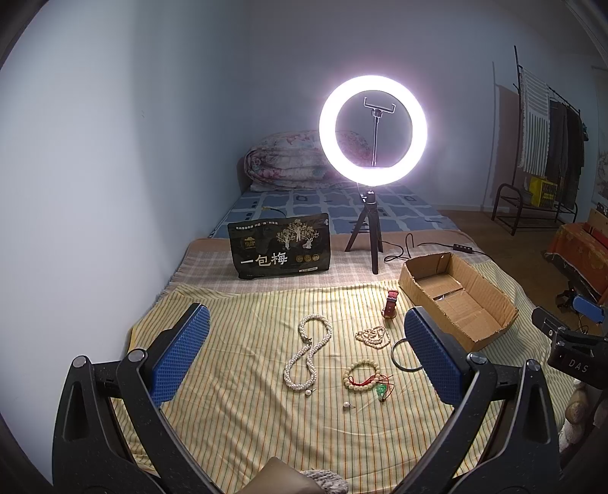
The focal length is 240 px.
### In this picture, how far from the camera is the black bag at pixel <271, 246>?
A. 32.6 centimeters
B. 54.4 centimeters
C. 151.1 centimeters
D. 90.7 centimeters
B.

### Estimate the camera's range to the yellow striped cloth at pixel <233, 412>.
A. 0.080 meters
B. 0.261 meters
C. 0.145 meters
B.

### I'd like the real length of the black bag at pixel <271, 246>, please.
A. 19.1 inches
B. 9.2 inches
B.

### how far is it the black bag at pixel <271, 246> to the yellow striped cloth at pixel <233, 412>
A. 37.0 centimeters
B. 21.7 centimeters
A.

